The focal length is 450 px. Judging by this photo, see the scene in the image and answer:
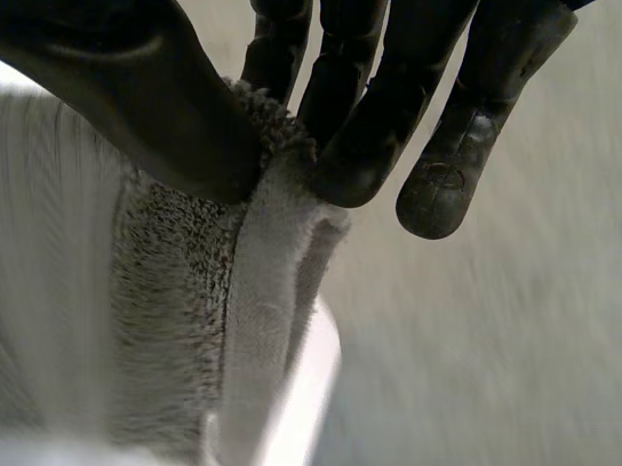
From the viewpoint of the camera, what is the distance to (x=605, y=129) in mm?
540

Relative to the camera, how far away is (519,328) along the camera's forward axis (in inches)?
24.67

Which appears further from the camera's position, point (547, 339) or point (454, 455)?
point (454, 455)

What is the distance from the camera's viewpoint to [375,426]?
719mm

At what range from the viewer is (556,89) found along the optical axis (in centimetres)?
54.0

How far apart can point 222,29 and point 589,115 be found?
1.536 feet

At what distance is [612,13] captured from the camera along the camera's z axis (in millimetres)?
510

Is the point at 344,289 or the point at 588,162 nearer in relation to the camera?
the point at 588,162

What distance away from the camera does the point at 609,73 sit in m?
0.525

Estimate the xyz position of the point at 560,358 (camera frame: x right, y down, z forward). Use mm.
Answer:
(341, 171, 625)

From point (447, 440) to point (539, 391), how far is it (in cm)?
15.7

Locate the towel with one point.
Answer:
(169, 300)

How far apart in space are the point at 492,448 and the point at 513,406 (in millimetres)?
82

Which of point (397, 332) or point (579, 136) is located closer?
point (579, 136)

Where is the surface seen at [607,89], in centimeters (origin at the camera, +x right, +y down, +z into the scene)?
(33.9, -16.4, 53.0)

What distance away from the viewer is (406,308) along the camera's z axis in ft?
2.146

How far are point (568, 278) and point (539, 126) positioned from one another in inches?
7.90

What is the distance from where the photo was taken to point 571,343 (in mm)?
617
